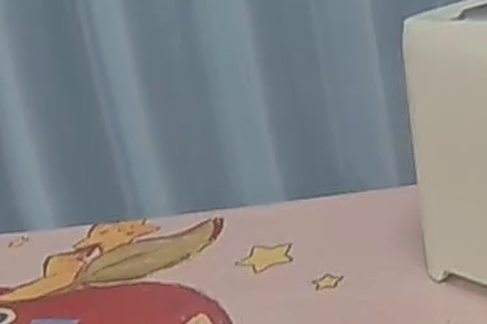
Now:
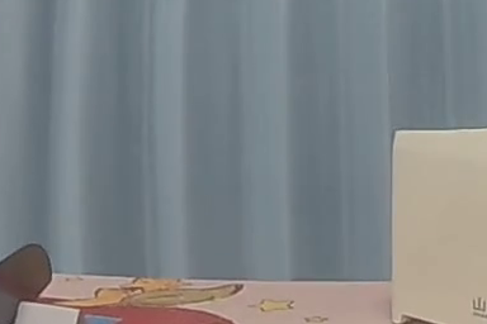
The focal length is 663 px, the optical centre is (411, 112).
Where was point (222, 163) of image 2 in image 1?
[175, 37]
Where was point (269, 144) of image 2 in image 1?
[225, 7]
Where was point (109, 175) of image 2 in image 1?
[50, 72]
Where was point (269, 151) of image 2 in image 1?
[226, 15]
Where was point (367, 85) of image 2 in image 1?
out of view
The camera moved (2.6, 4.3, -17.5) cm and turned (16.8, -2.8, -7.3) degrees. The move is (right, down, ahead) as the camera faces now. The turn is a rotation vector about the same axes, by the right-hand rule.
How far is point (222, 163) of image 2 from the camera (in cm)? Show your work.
Same point in image 1: (175, 37)
Lens distortion: too large to triangulate
Estimated depth ≈ 121.1 cm
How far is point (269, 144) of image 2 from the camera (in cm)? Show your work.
Same point in image 1: (225, 7)
Lens distortion: too large to triangulate
Estimated depth ≈ 119.2 cm
